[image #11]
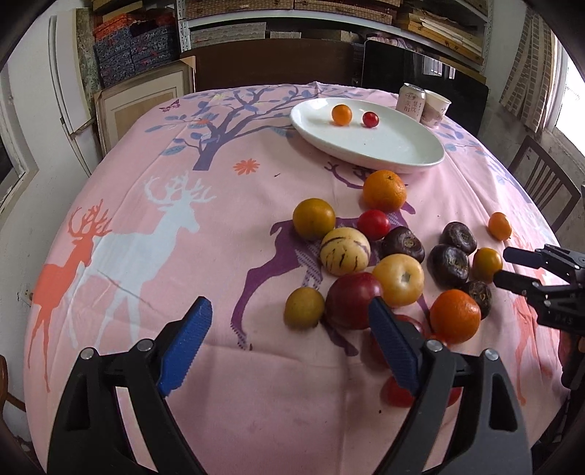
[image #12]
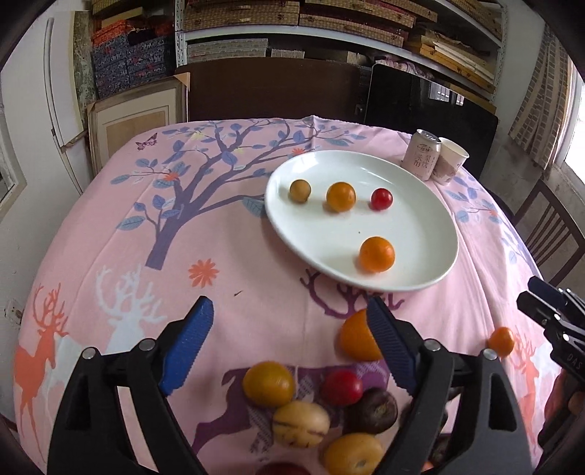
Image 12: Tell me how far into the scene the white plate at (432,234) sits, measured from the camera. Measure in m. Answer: It's roughly 0.265 metres from the lens.
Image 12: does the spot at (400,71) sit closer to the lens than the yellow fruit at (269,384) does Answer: No
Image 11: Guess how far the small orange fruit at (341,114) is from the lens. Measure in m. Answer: Maybe 0.331 metres.
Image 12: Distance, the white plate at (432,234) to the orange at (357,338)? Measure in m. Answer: That's roughly 0.202 metres.
